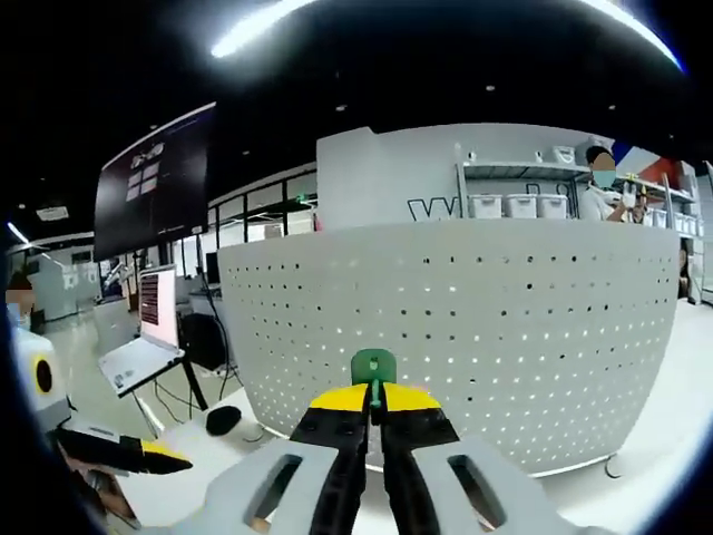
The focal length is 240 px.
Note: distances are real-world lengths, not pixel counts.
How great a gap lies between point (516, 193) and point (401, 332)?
2.696 meters

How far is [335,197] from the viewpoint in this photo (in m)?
2.752

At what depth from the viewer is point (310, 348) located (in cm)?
29.2

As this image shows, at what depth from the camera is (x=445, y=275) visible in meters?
0.218

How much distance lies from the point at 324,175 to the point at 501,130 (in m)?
2.289

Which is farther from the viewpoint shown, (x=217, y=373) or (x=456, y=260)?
(x=217, y=373)

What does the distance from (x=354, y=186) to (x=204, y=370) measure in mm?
2736

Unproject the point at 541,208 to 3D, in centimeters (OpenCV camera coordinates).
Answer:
(156.3, -59.5, 168.0)

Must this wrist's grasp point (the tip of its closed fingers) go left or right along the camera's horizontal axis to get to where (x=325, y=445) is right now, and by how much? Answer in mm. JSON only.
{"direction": "left", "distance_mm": 25}

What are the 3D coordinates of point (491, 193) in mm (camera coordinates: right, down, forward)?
(1342, -895, 2262)

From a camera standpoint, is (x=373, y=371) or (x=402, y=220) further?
(x=402, y=220)

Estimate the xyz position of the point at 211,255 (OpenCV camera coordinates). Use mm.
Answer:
(-1799, -207, 2216)

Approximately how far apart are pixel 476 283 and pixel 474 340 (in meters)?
0.058

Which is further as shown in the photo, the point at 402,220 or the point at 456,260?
the point at 402,220

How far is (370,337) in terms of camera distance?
25.7 centimetres

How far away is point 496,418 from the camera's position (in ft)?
0.698

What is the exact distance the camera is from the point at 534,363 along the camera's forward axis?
0.192 m

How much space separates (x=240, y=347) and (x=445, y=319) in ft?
1.132

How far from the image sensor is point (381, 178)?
2656mm

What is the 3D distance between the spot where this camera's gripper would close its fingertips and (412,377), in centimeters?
13.6

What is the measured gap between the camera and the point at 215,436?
1.067 ft

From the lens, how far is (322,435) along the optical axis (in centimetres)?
6.1

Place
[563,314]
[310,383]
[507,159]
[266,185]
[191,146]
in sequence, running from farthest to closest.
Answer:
[266,185]
[507,159]
[191,146]
[310,383]
[563,314]

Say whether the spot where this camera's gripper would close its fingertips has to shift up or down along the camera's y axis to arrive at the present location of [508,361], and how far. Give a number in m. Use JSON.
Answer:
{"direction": "down", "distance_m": 0.036}

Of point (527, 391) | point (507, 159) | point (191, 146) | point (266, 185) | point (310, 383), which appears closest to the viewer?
point (527, 391)

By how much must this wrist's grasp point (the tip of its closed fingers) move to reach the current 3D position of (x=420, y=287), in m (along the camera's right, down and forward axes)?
(0.038, -0.043, 0.101)

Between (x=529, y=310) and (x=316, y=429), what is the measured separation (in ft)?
0.702
